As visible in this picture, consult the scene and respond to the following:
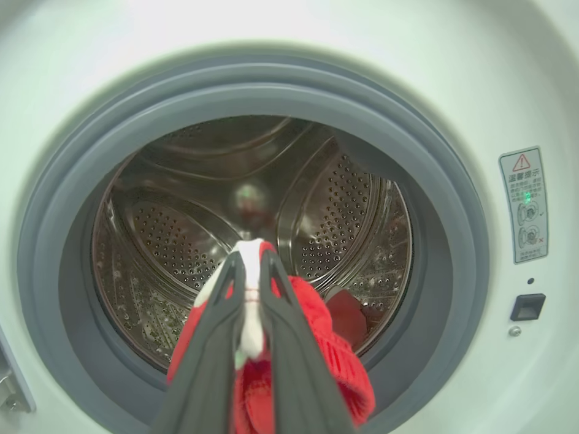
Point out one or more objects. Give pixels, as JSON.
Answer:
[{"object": "drum", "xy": [178, 205]}]

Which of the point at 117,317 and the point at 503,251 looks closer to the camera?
the point at 503,251

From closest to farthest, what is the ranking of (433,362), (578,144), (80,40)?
(80,40) → (578,144) → (433,362)

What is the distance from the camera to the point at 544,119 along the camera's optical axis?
0.573ft

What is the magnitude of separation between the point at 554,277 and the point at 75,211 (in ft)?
1.042

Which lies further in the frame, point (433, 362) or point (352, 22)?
point (433, 362)

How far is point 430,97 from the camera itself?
0.163 m

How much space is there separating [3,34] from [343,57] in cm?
16.7

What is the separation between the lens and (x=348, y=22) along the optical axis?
0.142 meters

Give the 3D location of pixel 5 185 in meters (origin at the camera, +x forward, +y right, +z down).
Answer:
(0.151, -0.166, -0.018)

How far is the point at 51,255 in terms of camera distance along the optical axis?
0.170m

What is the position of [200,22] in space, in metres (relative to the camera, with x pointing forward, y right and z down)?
(0.133, -0.041, -0.092)

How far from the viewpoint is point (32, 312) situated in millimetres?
183

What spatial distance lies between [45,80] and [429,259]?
0.900 ft

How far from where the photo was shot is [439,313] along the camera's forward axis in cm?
24.5

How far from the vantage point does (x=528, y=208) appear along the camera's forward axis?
7.83 inches

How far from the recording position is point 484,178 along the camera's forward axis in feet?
0.615

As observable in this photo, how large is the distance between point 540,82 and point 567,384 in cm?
23.2
